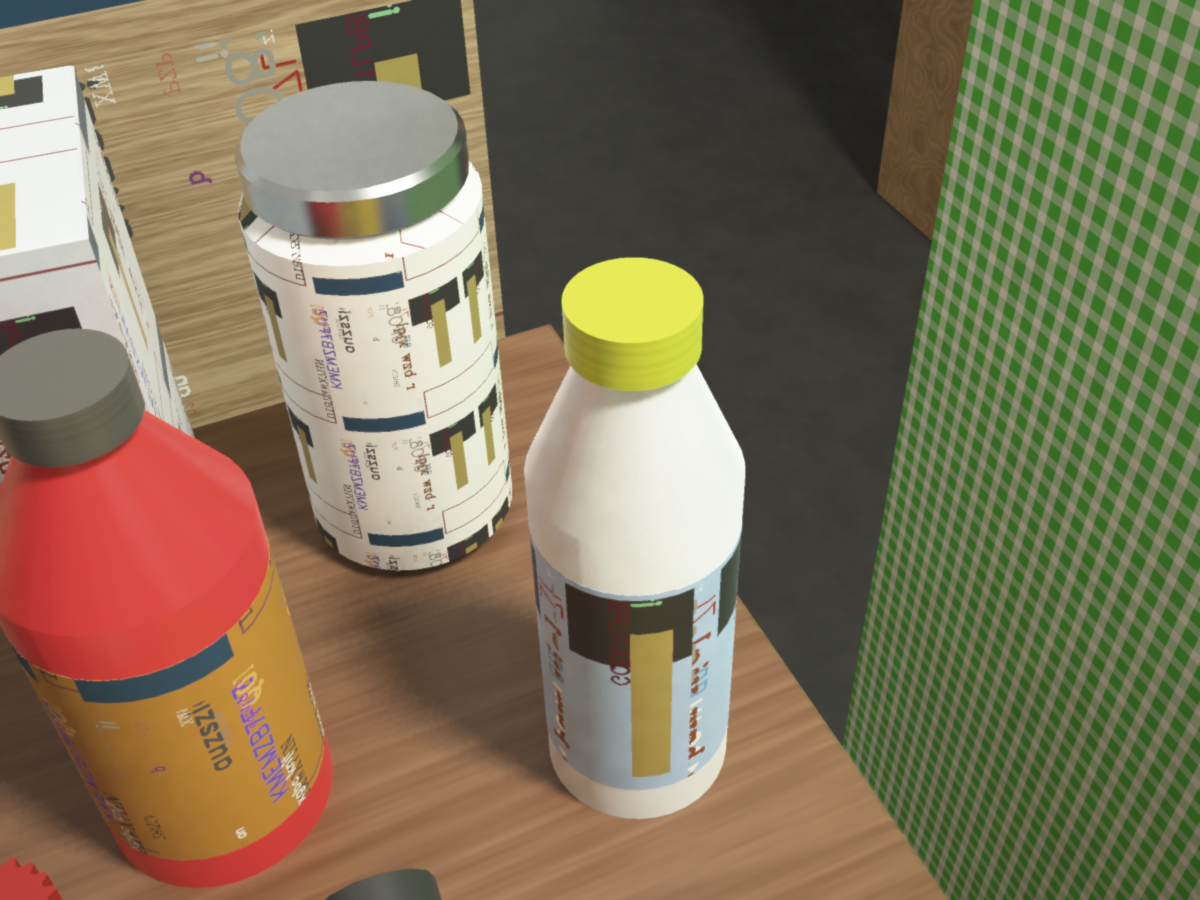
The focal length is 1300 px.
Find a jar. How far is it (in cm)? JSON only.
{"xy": [380, 317], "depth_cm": 36.2}
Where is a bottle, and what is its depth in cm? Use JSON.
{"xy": [635, 545], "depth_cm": 29.2}
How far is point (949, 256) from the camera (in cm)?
61.0
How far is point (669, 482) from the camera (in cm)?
28.7
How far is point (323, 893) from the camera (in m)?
0.356
